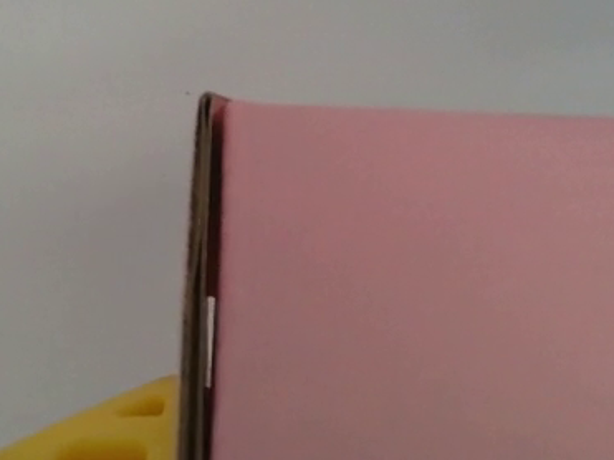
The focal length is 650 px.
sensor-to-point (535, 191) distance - 7 centimetres
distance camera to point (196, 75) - 42 centimetres
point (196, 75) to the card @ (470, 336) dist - 38 centimetres
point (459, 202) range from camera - 7 centimetres
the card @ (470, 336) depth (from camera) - 6 centimetres
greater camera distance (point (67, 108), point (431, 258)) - point (67, 108)
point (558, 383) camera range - 6 centimetres
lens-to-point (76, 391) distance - 29 centimetres
